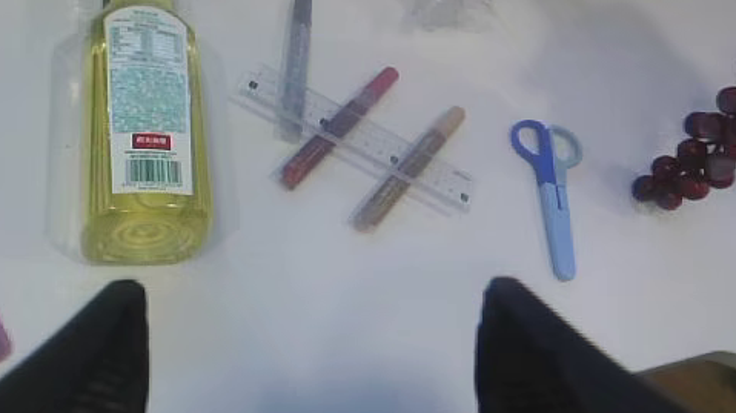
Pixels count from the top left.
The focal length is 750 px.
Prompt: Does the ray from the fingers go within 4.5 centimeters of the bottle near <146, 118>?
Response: no

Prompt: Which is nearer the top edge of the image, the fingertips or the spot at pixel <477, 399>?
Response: The fingertips are closer to the top edge than the spot at pixel <477, 399>.

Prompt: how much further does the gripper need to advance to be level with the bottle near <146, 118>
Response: I'd say 24.9 centimeters.

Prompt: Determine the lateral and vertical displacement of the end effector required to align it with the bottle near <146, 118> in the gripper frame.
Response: The gripper should go 8.0 centimeters to the left and 5.5 centimeters down.

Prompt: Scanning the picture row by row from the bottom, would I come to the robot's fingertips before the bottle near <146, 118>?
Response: Yes.

